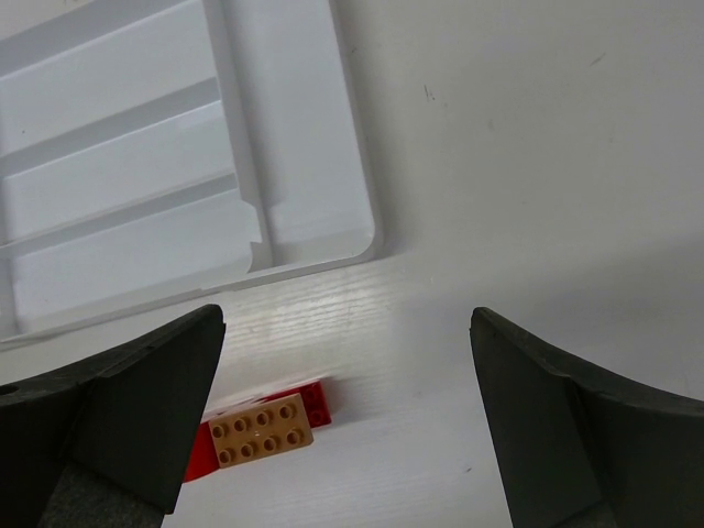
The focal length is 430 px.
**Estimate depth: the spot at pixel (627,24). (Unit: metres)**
Somewhere near 0.305 m.

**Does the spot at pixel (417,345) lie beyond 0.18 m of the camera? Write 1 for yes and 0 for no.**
1

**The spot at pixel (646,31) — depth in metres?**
Roughly 0.302 m from the viewpoint.

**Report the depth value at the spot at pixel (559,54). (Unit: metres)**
Around 0.313 m.

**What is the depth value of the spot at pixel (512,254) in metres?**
That's 0.310 m.

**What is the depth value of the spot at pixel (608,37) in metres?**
Somewhere near 0.307 m.

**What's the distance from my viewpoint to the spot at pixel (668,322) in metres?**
Roughly 0.286 m from the viewpoint.

